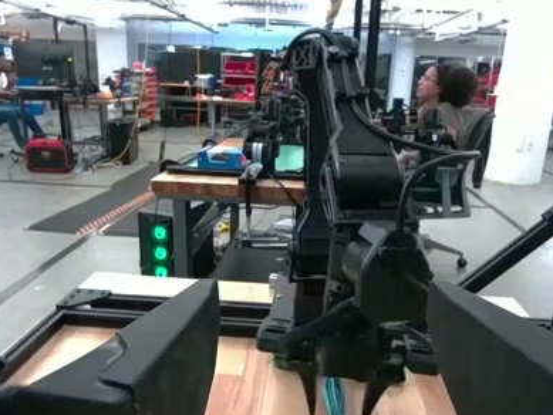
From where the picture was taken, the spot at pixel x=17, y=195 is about 14.4ft away.
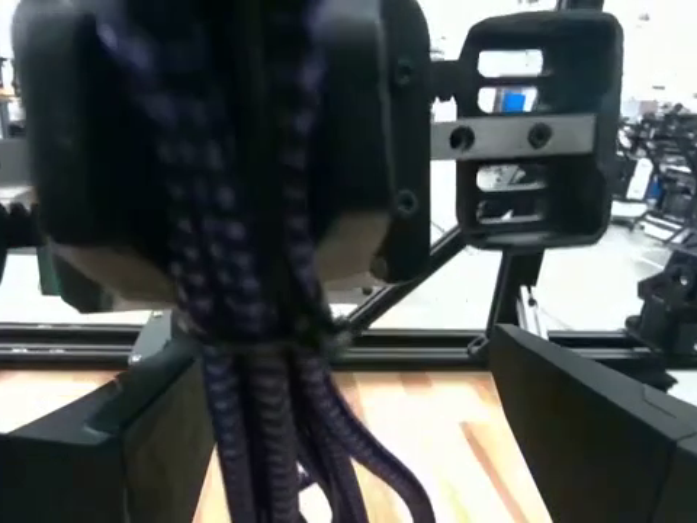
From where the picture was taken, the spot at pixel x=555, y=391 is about 0.3ft away.
